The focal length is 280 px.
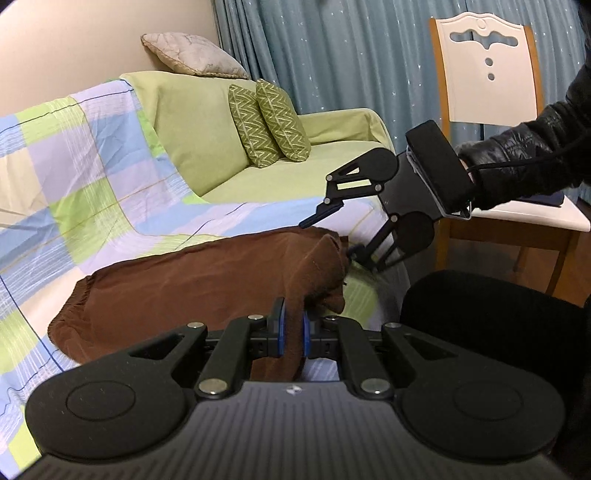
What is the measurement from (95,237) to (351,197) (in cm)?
53.7

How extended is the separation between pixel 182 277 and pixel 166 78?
0.705 meters

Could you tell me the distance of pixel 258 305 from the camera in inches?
10.72

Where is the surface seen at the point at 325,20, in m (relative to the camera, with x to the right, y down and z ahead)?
(0.171, -1.264, 1.194)

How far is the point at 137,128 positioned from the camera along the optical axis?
58.9 cm

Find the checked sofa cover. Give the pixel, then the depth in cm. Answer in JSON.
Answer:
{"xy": [92, 184], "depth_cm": 48.6}

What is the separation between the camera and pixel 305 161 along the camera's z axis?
3.374ft

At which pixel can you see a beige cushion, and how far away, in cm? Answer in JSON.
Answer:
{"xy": [194, 55], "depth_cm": 90.4}

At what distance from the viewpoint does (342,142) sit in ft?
4.289

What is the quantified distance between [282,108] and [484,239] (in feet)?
2.751

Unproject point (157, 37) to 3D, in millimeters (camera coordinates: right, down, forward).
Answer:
(-621, -915, 862)

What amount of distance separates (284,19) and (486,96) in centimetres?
123.8

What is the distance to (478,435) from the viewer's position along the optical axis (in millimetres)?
37

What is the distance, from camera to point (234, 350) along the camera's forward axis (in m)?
0.076

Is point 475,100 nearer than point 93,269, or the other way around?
point 93,269

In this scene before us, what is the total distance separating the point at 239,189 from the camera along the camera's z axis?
0.821 metres

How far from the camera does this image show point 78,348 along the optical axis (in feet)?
0.755

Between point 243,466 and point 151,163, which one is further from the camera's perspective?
point 151,163

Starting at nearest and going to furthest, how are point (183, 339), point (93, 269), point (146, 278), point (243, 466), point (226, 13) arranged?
1. point (243, 466)
2. point (183, 339)
3. point (146, 278)
4. point (93, 269)
5. point (226, 13)

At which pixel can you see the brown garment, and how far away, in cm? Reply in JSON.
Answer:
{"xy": [192, 291], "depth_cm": 30.0}
